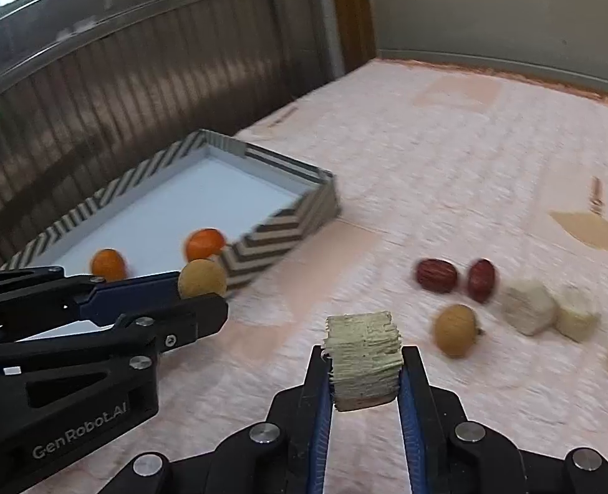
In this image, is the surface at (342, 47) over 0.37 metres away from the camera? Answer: Yes
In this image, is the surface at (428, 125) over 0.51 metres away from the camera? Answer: No
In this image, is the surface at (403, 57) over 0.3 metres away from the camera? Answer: Yes
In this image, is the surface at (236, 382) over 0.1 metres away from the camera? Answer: Yes
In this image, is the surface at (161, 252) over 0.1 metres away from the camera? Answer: Yes
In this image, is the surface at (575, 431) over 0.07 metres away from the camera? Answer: Yes
